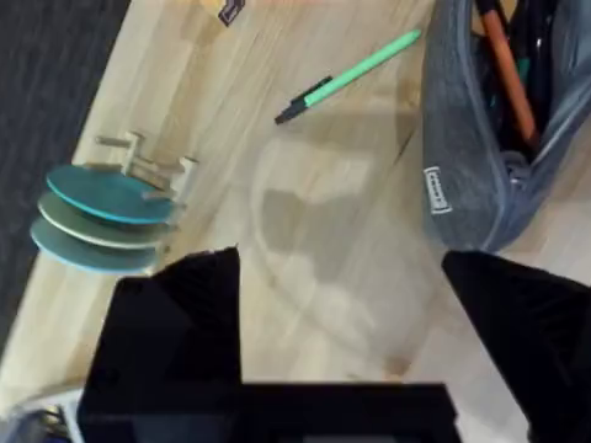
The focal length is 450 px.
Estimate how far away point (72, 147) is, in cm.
152.9
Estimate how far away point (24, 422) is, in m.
0.50
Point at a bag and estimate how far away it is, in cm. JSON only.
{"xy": [462, 160], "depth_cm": 32.7}
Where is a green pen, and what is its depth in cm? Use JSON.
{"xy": [347, 76], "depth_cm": 40.5}
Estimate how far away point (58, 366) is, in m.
0.53
